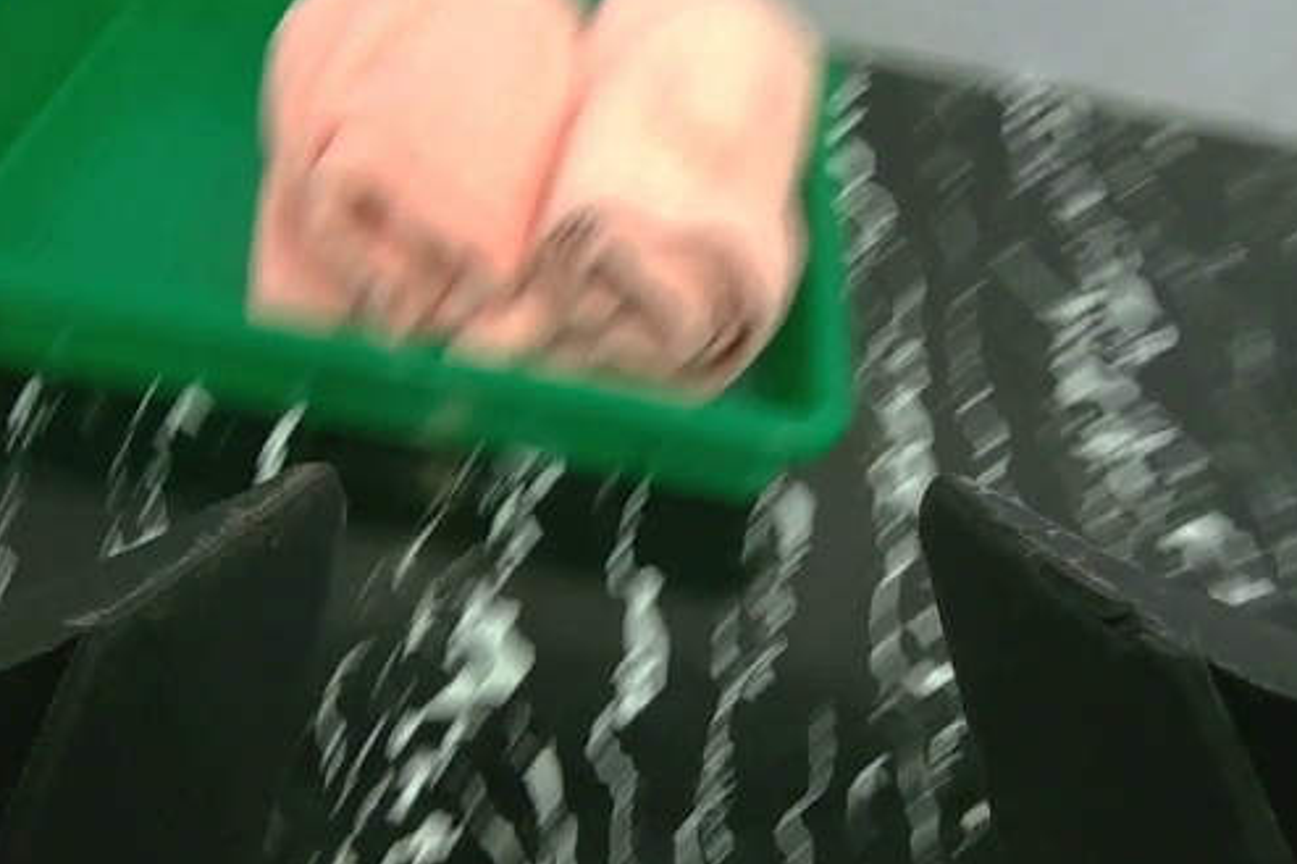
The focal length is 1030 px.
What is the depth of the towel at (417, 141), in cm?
41.6
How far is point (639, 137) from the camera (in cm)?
37.5
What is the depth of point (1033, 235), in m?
0.532
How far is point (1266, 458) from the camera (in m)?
0.461
